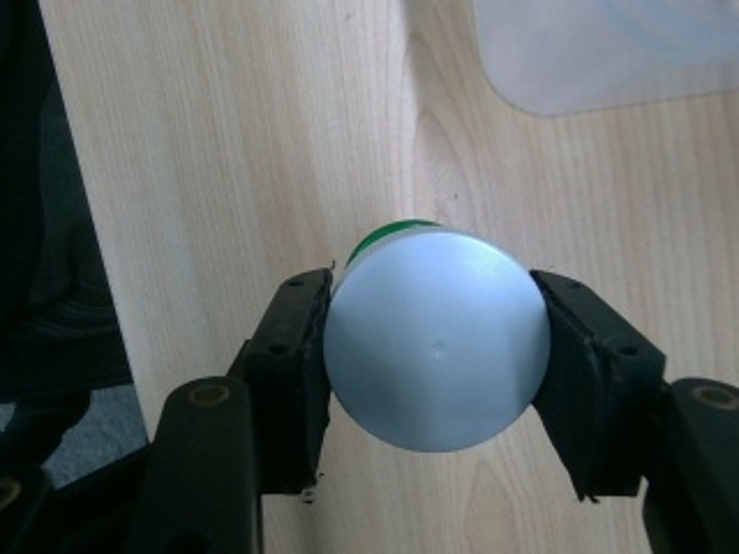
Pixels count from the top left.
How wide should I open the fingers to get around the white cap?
3.9 cm
